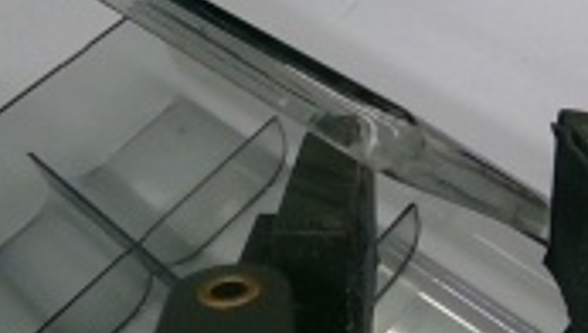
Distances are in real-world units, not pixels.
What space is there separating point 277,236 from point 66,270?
0.648ft

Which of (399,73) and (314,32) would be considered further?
(314,32)

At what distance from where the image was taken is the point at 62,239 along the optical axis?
0.268 metres

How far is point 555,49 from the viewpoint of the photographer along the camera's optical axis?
0.884 ft

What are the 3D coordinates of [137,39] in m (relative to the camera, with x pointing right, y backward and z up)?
(-0.053, -0.268, 0.044)

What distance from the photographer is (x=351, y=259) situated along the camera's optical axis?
7.7 cm

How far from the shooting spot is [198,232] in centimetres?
25.6

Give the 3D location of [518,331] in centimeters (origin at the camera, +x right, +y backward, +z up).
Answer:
(6.5, -20.7, -4.8)

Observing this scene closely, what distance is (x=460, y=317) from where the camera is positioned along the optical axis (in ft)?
0.702

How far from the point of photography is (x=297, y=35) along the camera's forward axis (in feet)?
1.007

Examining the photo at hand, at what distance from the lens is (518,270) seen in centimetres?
21.9

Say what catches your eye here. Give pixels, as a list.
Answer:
- lid [181,15]

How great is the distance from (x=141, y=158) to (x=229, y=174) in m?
0.038

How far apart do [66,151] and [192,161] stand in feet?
0.137

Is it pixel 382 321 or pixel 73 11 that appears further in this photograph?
pixel 73 11

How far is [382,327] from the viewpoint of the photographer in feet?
0.720

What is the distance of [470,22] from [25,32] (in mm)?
198
